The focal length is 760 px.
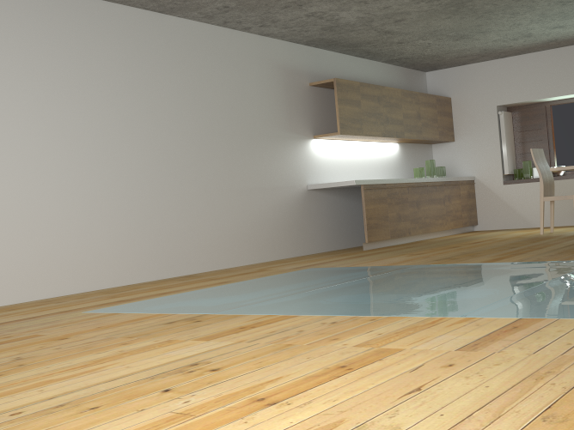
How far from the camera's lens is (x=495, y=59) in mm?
10695

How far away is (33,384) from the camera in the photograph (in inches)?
107

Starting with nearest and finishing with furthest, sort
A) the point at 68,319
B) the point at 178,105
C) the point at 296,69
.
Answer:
the point at 68,319 < the point at 178,105 < the point at 296,69

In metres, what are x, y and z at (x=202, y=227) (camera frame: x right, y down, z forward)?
(-0.81, 0.11, 7.40)

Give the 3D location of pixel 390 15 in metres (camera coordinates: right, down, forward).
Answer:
(1.07, -2.06, 7.77)

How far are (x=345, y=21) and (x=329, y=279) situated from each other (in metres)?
3.43

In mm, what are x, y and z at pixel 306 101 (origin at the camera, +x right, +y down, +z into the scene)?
(227, -1327, 8883)

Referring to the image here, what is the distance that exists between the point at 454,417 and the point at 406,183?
771 centimetres

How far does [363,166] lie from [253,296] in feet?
17.2

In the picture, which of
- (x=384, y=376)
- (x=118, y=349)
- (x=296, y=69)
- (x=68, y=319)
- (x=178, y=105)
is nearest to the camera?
(x=384, y=376)

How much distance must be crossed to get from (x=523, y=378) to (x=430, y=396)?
0.30 metres

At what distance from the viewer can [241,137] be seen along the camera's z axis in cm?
793

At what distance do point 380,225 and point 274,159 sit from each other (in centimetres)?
149

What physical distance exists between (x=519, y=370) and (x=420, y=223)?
24.5 feet

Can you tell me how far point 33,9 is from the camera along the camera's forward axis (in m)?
6.08

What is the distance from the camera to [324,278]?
5.64 m

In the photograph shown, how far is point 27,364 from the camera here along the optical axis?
3.12 meters

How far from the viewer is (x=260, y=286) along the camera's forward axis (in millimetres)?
5481

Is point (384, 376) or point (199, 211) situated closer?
point (384, 376)

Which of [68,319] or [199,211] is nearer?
[68,319]

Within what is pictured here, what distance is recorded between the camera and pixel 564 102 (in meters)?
10.5

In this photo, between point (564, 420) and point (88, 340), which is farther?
point (88, 340)

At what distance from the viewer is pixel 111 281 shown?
21.4 feet
